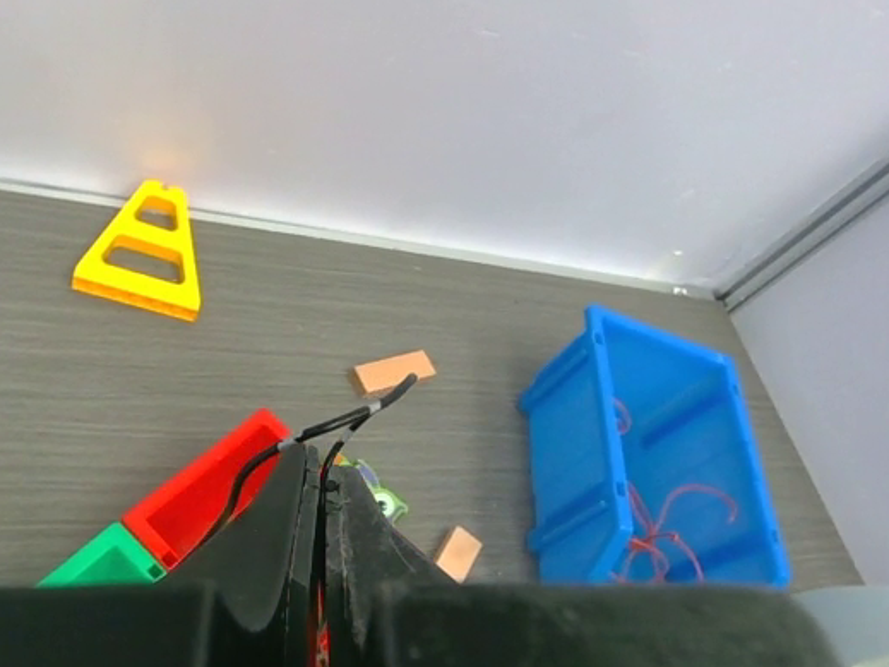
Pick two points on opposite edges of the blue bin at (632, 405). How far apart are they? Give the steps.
Physical size ≈ 17.6 cm
Opposite edges: (531, 456), (753, 442)
Size in the image = √((753 - 531)² + (456 - 442)²) = 222 px
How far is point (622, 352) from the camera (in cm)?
64.1
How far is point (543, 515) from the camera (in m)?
0.60
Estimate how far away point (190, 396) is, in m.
0.55
